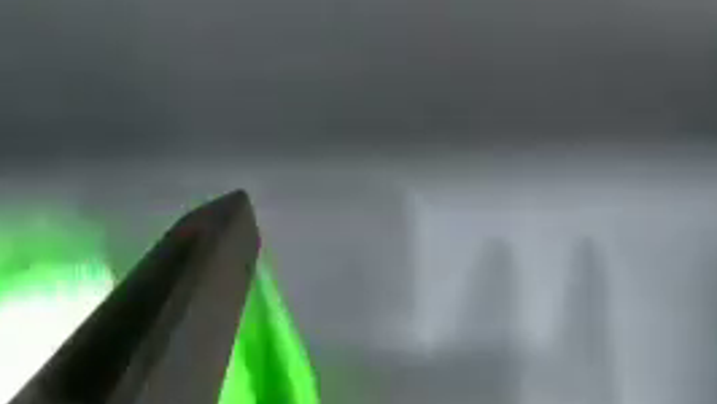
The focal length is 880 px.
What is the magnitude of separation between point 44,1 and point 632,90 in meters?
0.213

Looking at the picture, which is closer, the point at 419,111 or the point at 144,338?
the point at 144,338

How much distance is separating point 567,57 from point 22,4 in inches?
7.60

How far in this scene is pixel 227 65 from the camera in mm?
328

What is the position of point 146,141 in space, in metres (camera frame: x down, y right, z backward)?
(-0.019, -0.068, -0.315)

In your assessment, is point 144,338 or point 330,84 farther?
point 330,84

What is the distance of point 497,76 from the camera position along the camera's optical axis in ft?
1.103

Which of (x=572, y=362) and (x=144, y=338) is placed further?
(x=572, y=362)

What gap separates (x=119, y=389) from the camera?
0.094 metres

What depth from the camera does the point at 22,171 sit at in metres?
0.315

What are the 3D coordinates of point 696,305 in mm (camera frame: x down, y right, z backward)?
(37, 121, -302)

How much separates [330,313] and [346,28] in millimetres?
111

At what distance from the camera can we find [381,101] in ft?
1.074

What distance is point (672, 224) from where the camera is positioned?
12.42 inches

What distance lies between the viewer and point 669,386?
11.32 inches

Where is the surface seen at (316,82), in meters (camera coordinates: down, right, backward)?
(-0.042, -0.014, -0.328)

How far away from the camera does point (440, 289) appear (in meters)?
0.297

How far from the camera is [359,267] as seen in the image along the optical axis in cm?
29.8

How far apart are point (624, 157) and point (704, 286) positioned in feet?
0.190

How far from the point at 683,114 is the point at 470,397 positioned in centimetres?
14.6
